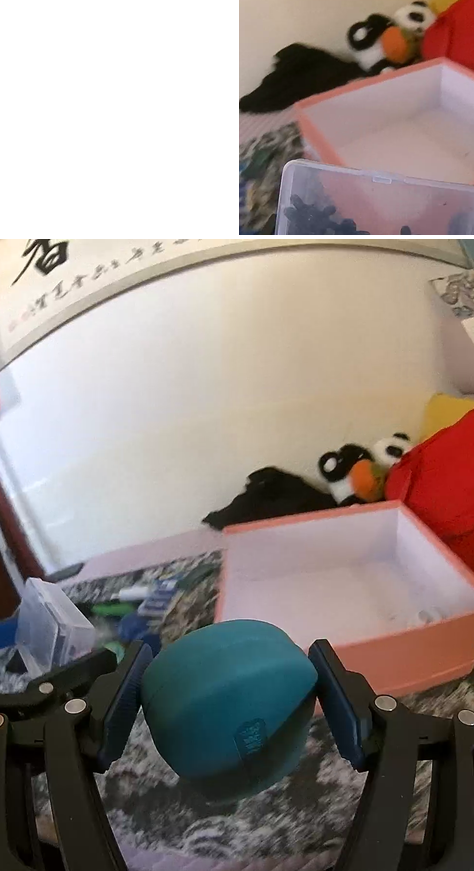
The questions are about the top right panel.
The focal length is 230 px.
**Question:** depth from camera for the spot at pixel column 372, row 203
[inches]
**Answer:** 3.4

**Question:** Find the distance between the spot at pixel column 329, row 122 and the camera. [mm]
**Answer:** 493

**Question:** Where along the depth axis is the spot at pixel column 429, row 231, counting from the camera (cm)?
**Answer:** 8.2

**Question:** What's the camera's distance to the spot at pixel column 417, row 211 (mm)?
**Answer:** 84

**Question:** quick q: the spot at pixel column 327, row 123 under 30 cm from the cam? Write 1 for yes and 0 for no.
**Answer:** 0

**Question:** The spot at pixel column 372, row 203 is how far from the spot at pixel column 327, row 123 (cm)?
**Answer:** 40.8

